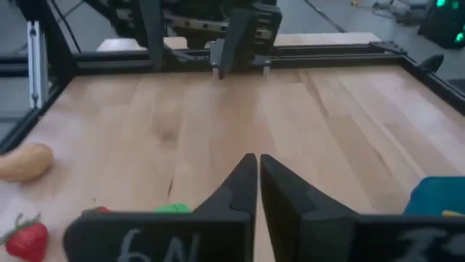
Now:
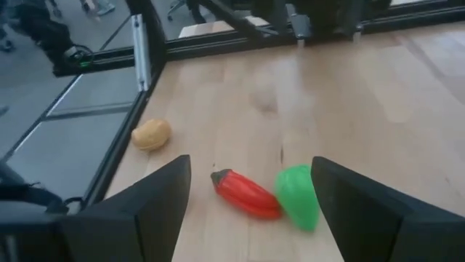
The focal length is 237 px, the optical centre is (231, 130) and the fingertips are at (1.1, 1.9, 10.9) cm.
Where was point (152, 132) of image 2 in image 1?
[23, 161]
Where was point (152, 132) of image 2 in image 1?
[24, 161]
